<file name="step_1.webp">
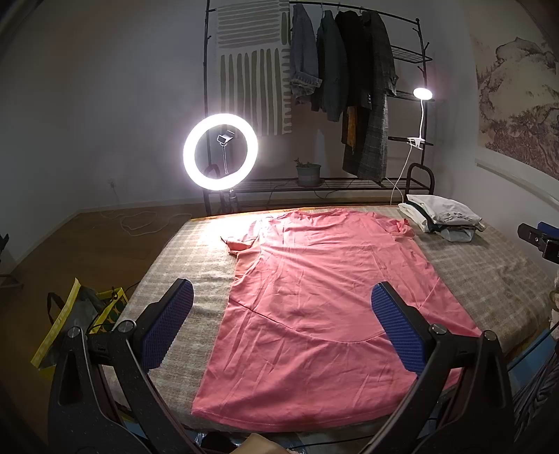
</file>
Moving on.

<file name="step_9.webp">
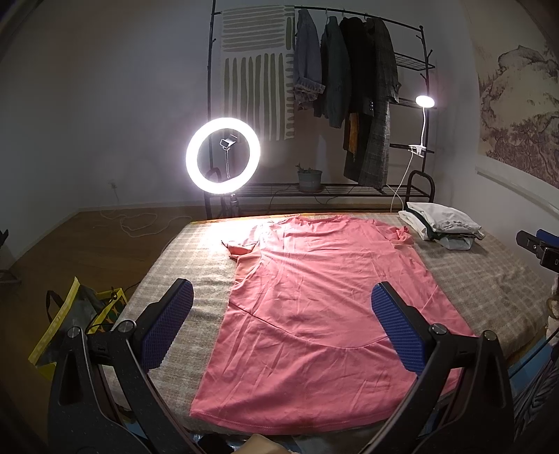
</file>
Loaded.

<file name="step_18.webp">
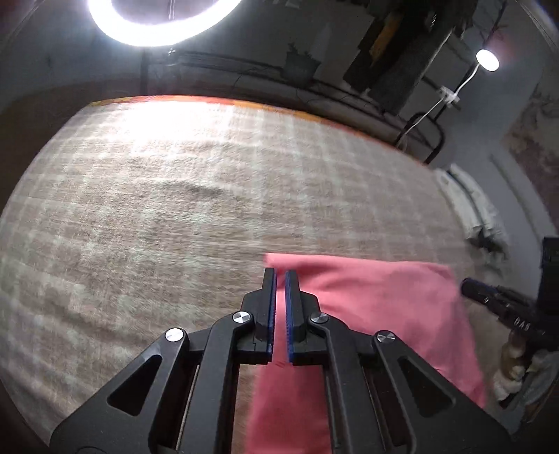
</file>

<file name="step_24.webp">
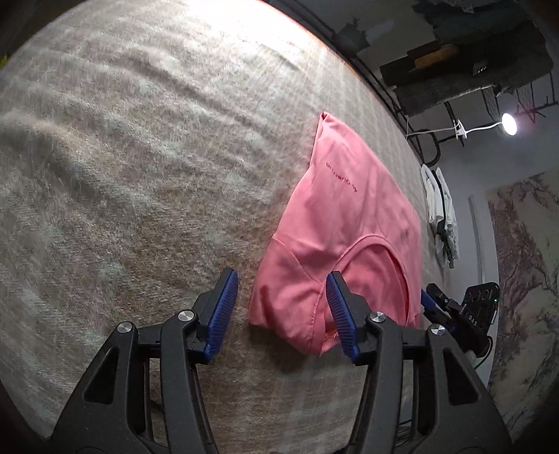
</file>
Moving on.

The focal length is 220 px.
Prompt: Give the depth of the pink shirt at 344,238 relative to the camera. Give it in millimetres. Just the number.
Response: 175

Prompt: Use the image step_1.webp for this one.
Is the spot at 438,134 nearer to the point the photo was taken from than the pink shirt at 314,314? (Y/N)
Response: N

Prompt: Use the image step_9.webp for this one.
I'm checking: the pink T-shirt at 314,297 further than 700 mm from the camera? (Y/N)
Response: N

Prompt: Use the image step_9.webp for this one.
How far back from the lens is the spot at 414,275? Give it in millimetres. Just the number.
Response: 406

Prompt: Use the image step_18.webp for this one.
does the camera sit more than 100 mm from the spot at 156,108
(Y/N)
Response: Y

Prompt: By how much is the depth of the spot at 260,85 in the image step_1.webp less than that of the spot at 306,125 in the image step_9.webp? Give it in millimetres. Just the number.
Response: 481

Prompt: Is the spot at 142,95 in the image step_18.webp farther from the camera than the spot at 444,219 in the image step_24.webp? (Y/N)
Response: Y

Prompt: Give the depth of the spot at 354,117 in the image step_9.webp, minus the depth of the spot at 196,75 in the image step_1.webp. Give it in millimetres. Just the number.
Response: -189

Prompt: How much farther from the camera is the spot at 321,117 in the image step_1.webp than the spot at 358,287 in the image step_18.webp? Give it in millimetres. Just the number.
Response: 1312

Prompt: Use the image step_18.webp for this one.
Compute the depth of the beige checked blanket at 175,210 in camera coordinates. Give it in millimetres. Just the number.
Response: 169

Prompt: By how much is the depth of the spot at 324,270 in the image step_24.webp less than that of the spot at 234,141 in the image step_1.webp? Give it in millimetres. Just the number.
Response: 501

